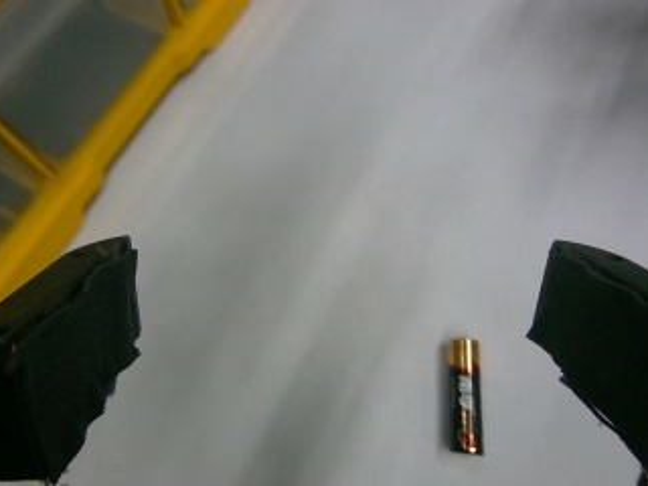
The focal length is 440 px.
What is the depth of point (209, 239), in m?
0.239
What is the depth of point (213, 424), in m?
0.203
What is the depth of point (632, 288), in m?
0.071
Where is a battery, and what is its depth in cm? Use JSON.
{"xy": [462, 408], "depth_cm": 19.0}
